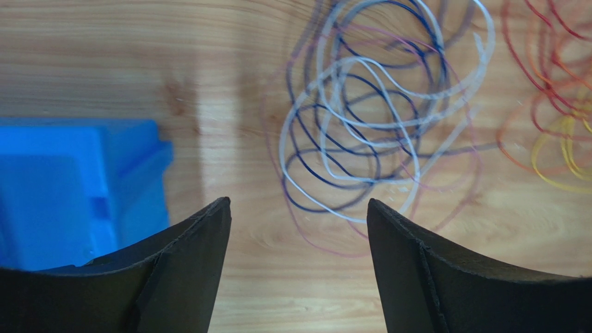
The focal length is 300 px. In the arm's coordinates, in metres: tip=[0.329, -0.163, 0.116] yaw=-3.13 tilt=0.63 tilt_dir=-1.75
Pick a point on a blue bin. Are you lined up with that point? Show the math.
Blue bin: at (83, 165)
Going straight down, the gripper lands at: (282, 159)
Gap right in the image ≈ -0.093 m
Gap up in the image ≈ 0.024 m
Image right, in the arm's axes = (cos(yaw), sin(yaw)) = (cos(-3.13), sin(-3.13)) = (-1.000, -0.012)
Image up, in the arm's axes = (-sin(yaw), cos(yaw)) = (0.012, -1.000)
Move = gap right * image right + gap up * image up = -0.093 * (-1.000, -0.012) + 0.024 * (0.012, -1.000) = (0.093, -0.023) m
New position = tip + move = (0.329, -0.163) + (0.093, -0.023) = (0.422, -0.186) m
Length of the move = sqrt(0.093^2 + (-0.023)^2) = 0.096 m
Lined up (within 0.02 m)? 0.096 >= 0.02, so no
